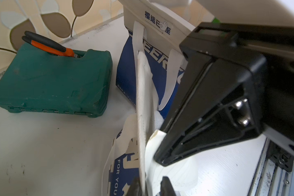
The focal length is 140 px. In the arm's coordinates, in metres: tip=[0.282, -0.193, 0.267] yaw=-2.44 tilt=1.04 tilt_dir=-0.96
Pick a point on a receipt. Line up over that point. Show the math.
Receipt: at (172, 173)
Where the gripper would land: (150, 184)
Gap right in the picture ≈ 0.031 m
Gap up in the picture ≈ 0.014 m
Picture right, in the arm's axes = (cos(yaw), sin(yaw)) = (cos(-2.44), sin(-2.44)) = (-0.764, -0.645)
Picture up, in the arm's axes = (-sin(yaw), cos(yaw)) = (0.645, -0.764)
Move = gap right × picture right + gap up × picture up = 0.031 × (-0.764, -0.645) + 0.014 × (0.645, -0.764) = (-0.015, -0.031) m
Target = tip + move = (0.282, -0.193) + (-0.015, -0.031) = (0.267, -0.224) m
Distance to move = √((-0.015)² + (-0.031)²) = 0.034 m
Lined up already (within 0.02 m)? 0.034 ≥ 0.02, so no
